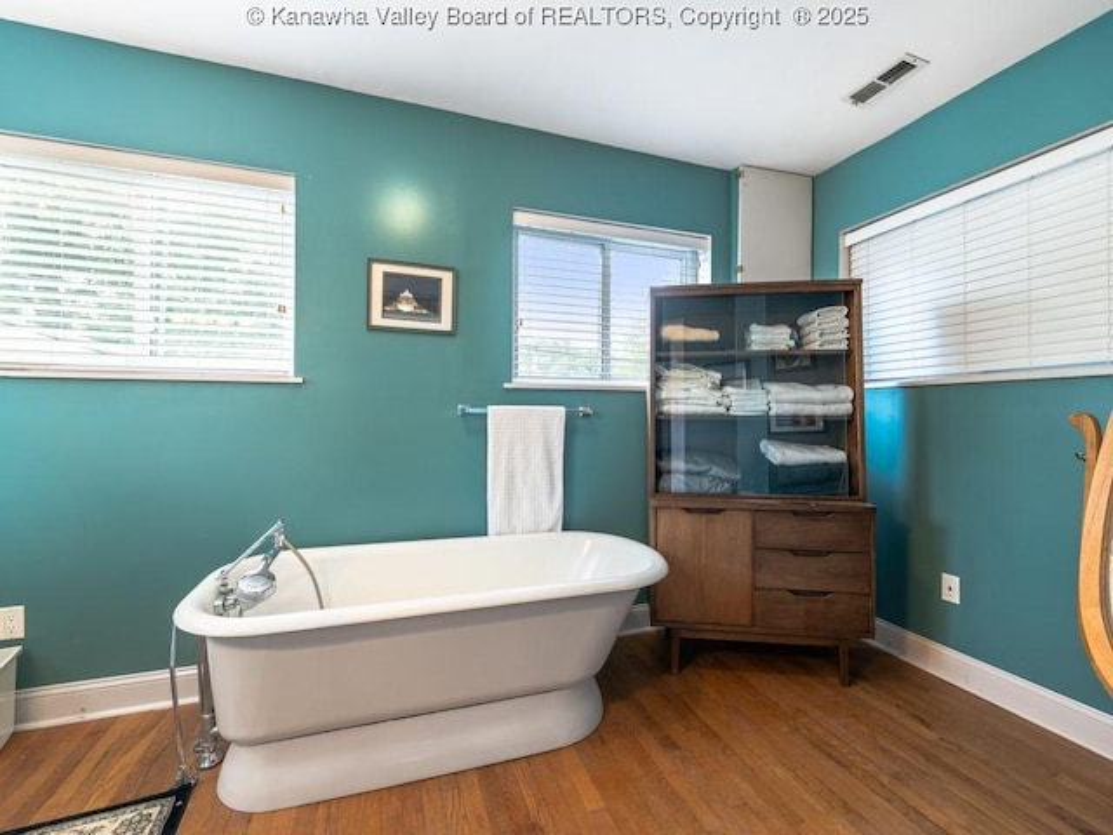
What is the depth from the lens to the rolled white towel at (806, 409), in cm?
225.9
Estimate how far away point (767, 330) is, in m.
2.324
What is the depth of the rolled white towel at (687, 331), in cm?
236.5
